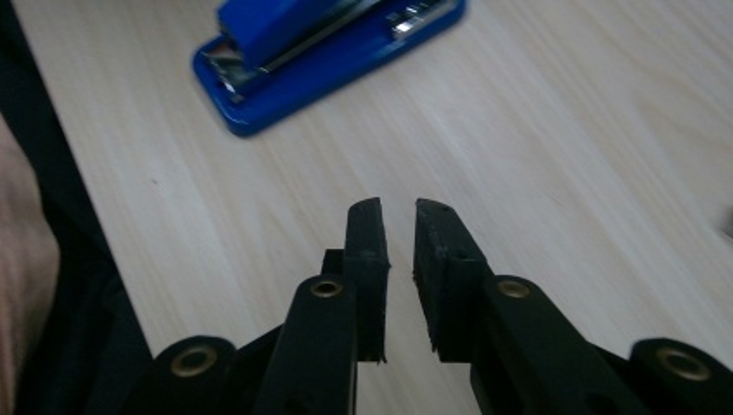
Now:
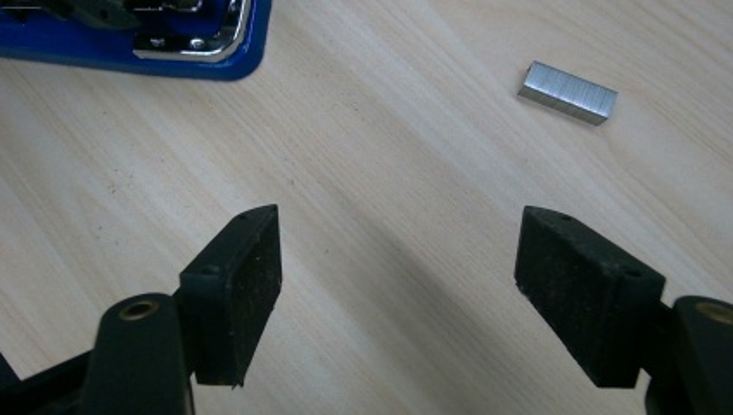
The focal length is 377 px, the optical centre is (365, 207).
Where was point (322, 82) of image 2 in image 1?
[527, 168]
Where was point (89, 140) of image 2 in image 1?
[284, 164]
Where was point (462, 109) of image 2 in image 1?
[663, 231]
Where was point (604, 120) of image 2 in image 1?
out of view
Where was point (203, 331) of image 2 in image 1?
on the gripper
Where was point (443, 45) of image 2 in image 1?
[650, 163]
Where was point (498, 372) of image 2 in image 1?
out of view
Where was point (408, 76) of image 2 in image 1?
[613, 185]
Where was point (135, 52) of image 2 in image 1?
moved
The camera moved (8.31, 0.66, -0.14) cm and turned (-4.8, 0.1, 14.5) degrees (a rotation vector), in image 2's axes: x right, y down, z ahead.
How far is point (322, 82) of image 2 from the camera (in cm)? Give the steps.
Match in image 1: (527, 168)
Lens distortion: small
Corrected for the turn = (527, 168) rotated by (4.8, -0.1, -14.5) degrees = (510, 96)
Disparity in x = 510 − 322 = 188 px
Pixels from centre = 510 − 365 = 145 px
Depth = (focal length × move right − pixels from centre × move ahead) ÷ disparity = (377 × 8.31 − 145 × (-0.14)) ÷ 188 = (3132.87 − (-20.3)) ÷ 188 = 3153.17 ÷ 188 = 16.8 cm
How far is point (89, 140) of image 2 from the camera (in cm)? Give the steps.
Match in image 1: (284, 164)
Lens distortion: small
Corrected for the turn = (284, 164) rotated by (4.8, -0.1, -14.5) degrees = (270, 154)
Disparity in x = 270 − 89 = 181 px
Pixels from centre = 270 − 365 = -95 px
Depth = (focal length × move right − pixels from centre × move ahead) ÷ disparity = (377 × 8.31 − (-95) × (-0.14)) ÷ 181 = (3132.87 − 13.3) ÷ 181 = 3119.57 ÷ 181 = 17.2 cm
